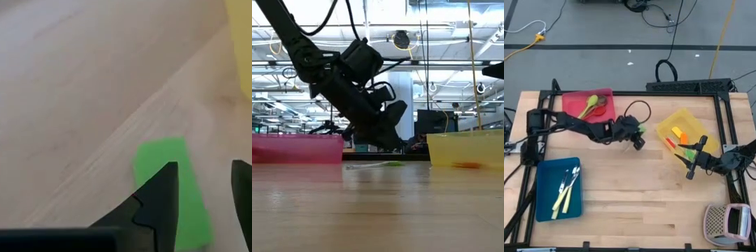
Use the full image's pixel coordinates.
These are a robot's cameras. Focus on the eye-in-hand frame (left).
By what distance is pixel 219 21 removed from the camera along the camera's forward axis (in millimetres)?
207

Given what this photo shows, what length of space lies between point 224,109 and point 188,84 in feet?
0.099

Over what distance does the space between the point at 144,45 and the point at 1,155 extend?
11.7cm

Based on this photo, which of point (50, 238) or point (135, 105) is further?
point (135, 105)

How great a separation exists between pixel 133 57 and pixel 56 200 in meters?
0.108

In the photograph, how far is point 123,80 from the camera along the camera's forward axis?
7.09 inches

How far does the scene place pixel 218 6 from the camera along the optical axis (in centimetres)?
21.7

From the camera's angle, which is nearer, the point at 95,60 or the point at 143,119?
the point at 143,119

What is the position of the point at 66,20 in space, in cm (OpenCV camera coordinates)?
(-4.5, -8.2, 21.6)

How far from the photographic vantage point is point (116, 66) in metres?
0.187

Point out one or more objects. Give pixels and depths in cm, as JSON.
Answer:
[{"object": "stray green spatula", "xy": [191, 206], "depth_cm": 13.0}]

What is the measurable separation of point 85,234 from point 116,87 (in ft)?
0.477

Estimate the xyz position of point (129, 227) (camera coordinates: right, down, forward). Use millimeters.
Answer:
(1, 22, 58)

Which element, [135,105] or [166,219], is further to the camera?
[135,105]

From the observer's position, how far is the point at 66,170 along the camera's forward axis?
0.150 m

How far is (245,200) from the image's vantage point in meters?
0.081

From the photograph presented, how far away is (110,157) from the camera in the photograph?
0.496 feet

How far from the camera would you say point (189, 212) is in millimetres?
129
